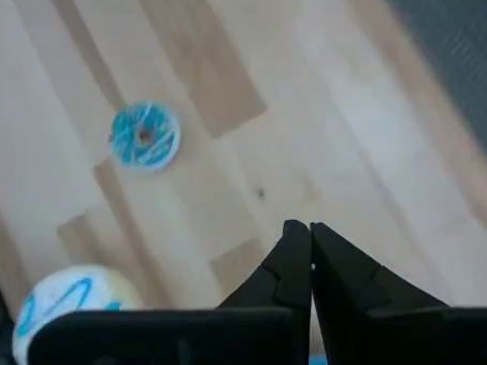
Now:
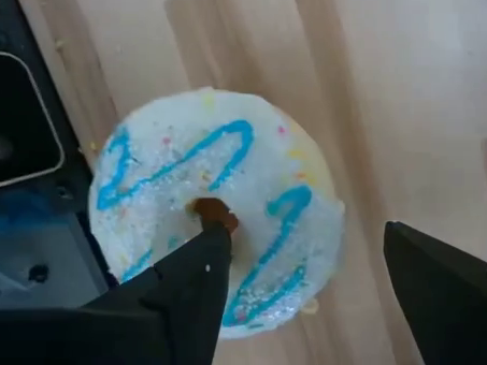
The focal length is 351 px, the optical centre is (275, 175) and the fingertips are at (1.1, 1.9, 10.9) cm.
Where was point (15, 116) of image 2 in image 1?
out of view
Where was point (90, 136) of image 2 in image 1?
[13, 304]
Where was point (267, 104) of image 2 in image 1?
[101, 267]
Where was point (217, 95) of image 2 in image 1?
[77, 268]
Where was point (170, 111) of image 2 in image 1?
[54, 280]
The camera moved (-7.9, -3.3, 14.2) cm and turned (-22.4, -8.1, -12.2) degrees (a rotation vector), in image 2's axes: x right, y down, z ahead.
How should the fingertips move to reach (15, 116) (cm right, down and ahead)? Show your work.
Same point in image 1: out of view, so can't triangulate
Estimated depth ≈ 11.4 cm
Right of the camera ≈ -8.6 cm
Down from the camera ≈ -1.9 cm
Offset = (right, down, depth) - fingertips = (-8.6, -1.9, 11.4) - (1.1, 1.9, 10.9) = (-9.7, -3.8, 0.5) cm
Between the fingers? no
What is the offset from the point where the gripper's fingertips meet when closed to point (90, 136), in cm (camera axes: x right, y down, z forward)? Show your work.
Same point in image 1: (13, 304)
Lens distortion: small, but the shift is too small to rely on once the turn is undone
Estimated depth ≈ 13.6 cm
Right of the camera = (x - centre x) × depth / focal length = (90 - 275) × 13.6 / 351 = -7.2 cm
Down from the camera = (y - centre y) × depth / focal length = (136 - 175) × 13.6 / 351 = -1.5 cm
Offset = (right, down, depth) - fingertips = (-7.2, -1.5, 13.6) - (1.1, 1.9, 10.9) = (-8.3, -3.4, 2.7) cm
Between the fingers? no
